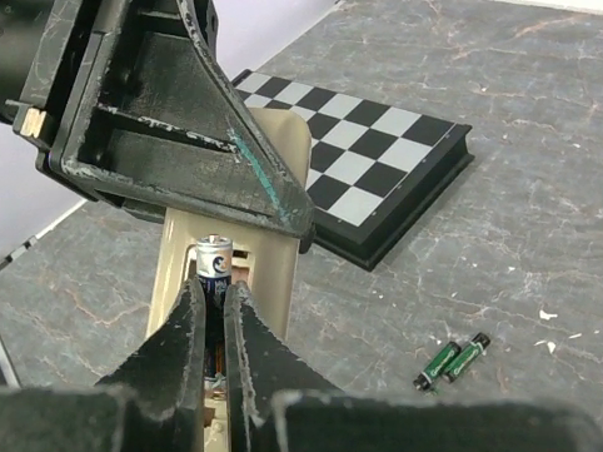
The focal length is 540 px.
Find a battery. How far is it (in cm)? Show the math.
Position in the image: (478, 343)
Endpoints: (446, 378), (487, 335)
Size in pixels = sqrt((487 - 446)^2 + (378 - 335)^2) = 59 px
Real size: about 4.3 cm
Distance from the camera = focal length * real size / size in pixels = 540 * 4.3 / 59 = 39.4 cm
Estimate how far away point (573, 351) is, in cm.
36.0
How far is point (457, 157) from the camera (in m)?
0.489
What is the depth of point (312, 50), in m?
0.742
